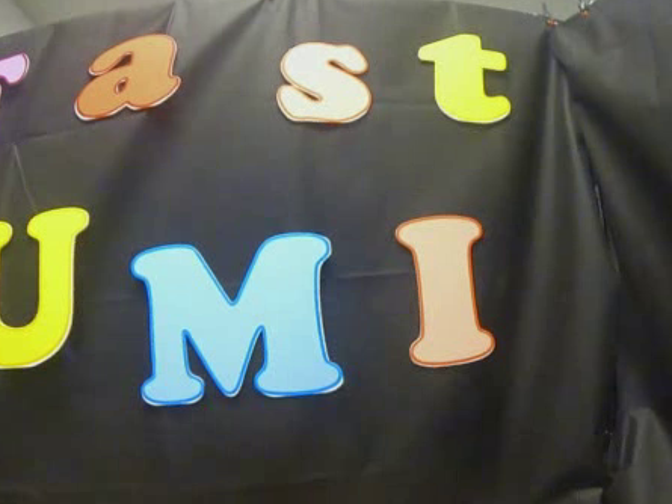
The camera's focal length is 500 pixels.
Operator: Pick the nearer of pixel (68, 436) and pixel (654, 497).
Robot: pixel (654, 497)
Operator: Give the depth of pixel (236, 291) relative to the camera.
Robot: 85.6 centimeters
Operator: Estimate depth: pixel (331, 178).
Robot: 91.4 centimeters
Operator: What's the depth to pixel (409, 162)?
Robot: 94.0 centimeters
